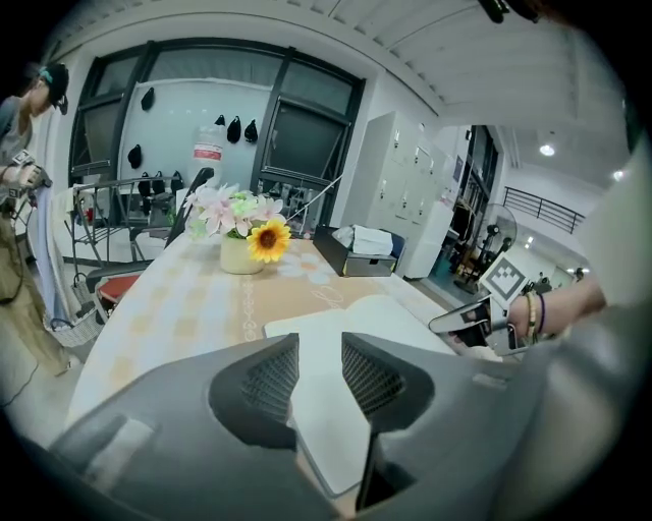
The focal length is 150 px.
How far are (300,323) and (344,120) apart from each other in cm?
208.4

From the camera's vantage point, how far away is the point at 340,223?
5.511 feet

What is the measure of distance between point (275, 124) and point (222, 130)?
78.2 centimetres

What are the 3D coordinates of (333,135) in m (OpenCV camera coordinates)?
(0.139, -1.488, 1.576)

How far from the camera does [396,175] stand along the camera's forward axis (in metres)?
1.188

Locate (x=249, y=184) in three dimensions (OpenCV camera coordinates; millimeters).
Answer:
(-782, -792, 1471)

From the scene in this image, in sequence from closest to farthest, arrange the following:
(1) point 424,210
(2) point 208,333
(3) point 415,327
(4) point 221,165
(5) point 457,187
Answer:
(2) point 208,333
(3) point 415,327
(4) point 221,165
(1) point 424,210
(5) point 457,187

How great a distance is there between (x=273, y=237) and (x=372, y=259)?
28.7 cm

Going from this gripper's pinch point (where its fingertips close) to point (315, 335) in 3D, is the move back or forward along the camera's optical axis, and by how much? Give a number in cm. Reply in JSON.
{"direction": "forward", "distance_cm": 9.9}

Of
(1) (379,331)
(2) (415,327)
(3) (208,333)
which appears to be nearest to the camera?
(3) (208,333)

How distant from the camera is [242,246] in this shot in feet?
0.948

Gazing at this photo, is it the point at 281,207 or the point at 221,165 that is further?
the point at 221,165

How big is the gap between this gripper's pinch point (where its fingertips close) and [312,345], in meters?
0.106

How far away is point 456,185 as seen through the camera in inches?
88.24

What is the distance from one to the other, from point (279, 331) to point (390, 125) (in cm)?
159.3

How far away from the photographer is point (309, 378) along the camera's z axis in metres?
0.149

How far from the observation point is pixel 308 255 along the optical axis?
496mm

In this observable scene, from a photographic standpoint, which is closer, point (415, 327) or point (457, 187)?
point (415, 327)

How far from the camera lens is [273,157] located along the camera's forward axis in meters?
1.555

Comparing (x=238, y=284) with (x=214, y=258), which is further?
(x=214, y=258)

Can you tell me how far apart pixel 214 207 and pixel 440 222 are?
2256mm

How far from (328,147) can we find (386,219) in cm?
117.2

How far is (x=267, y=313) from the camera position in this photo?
0.771 ft

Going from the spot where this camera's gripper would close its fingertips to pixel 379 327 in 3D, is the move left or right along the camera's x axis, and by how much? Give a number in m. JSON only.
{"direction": "right", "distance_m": 0.095}

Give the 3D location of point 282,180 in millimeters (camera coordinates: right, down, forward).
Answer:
(-423, -838, 1527)

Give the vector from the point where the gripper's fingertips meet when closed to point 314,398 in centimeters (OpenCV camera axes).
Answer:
(-1.6, 9.2, 1.7)

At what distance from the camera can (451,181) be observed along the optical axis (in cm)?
214.3
